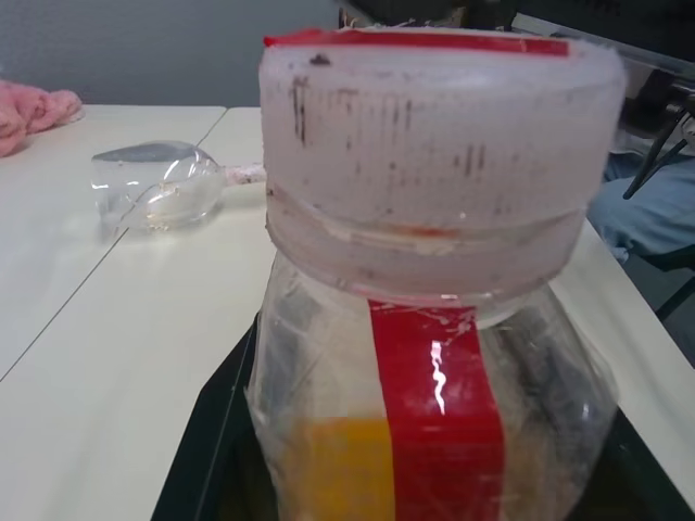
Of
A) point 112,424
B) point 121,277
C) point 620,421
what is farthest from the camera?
point 121,277

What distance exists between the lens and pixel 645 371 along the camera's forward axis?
24.5 centimetres

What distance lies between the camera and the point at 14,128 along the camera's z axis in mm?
490

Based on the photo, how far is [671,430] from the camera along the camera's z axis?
21.6 centimetres

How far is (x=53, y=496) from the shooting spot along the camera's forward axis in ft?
0.623

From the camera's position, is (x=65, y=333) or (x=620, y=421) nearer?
(x=620, y=421)

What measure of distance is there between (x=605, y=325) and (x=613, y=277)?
56 millimetres

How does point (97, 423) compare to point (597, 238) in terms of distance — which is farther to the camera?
point (597, 238)

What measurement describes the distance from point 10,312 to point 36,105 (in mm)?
388

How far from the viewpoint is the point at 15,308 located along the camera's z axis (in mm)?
289

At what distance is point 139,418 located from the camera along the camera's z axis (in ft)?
0.724

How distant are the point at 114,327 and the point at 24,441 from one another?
0.080m

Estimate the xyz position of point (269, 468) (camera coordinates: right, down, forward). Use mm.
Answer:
(-12, 31, 64)

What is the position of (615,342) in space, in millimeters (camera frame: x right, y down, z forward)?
(165, 48, 264)

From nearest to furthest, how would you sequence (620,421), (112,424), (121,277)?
(620,421) < (112,424) < (121,277)

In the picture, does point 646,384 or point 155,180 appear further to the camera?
point 155,180

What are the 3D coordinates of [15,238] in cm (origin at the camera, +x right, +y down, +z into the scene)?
(-28.3, -2.3, 35.8)

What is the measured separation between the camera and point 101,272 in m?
0.319

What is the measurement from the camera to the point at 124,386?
0.776ft

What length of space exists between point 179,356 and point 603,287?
29.0 cm

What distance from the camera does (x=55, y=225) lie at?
37.2 centimetres

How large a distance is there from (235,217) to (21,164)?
30.1 cm

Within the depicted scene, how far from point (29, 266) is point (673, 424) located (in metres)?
0.436
